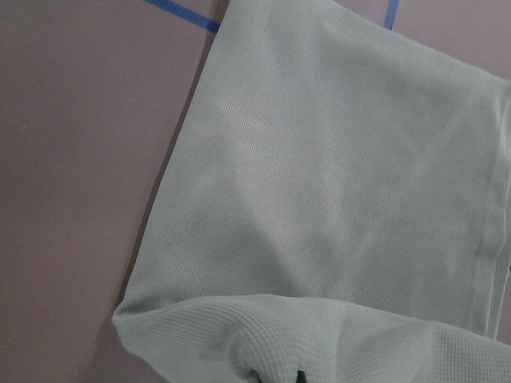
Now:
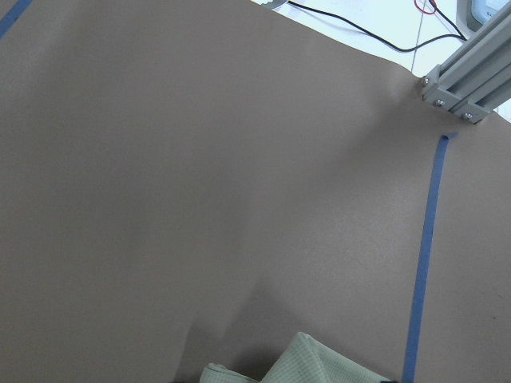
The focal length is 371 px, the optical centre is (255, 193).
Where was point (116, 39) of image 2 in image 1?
out of view
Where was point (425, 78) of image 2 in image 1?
out of view
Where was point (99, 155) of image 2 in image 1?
out of view
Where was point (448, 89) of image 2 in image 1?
out of view
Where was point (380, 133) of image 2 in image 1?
out of view
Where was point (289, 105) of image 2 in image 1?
out of view
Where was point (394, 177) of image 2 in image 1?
out of view
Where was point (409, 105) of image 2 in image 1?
out of view
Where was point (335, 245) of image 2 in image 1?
out of view
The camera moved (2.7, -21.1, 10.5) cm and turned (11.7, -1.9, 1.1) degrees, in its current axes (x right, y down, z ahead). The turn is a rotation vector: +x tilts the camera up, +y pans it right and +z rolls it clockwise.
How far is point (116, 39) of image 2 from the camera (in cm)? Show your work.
Match in image 1: out of view, so can't triangulate
Depth by eye: about 32.1 cm
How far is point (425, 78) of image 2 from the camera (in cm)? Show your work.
Match in image 1: out of view, so can't triangulate
Depth by eye: about 38.2 cm
